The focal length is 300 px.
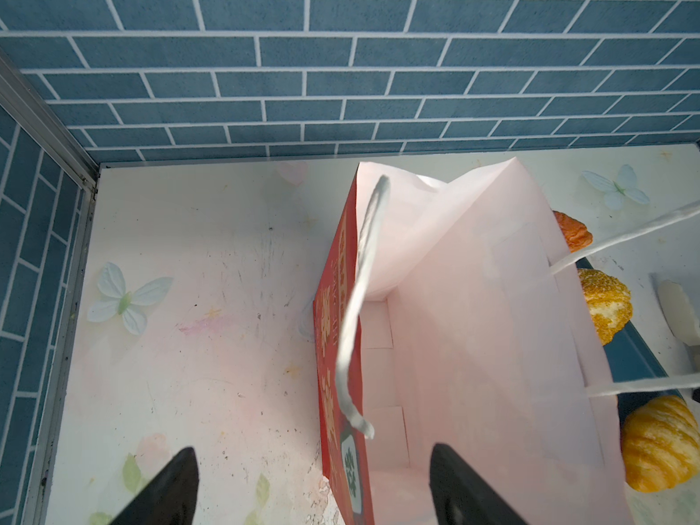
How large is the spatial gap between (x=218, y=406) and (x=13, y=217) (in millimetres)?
360

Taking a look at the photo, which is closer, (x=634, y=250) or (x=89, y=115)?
(x=89, y=115)

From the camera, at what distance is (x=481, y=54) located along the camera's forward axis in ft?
1.49

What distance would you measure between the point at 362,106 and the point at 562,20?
25.8 centimetres

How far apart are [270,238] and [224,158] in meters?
0.17

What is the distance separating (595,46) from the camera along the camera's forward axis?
48.5 cm

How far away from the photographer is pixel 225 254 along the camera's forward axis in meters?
0.44

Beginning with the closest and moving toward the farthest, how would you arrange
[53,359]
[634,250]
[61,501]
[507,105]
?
[61,501]
[53,359]
[507,105]
[634,250]

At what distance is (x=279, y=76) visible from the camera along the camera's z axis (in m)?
0.41

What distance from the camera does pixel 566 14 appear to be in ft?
1.42

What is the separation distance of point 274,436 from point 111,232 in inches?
14.78

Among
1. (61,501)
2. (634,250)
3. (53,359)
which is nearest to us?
(61,501)

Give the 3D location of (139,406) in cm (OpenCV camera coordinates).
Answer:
(-27.1, 17.2, 34.2)

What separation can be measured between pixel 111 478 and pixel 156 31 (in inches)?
19.60

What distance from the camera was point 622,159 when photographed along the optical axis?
2.152ft

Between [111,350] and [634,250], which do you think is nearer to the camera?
[111,350]

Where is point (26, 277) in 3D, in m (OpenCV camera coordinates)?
(-0.441, 0.017, 0.354)

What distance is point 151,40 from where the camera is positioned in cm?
35.2

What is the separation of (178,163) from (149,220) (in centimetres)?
10.9

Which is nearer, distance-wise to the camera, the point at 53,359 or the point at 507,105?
the point at 53,359

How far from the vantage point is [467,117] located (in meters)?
0.54

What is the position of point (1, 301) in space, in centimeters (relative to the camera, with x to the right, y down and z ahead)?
(-43.1, 4.3, 31.6)

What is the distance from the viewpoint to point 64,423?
1.048 ft
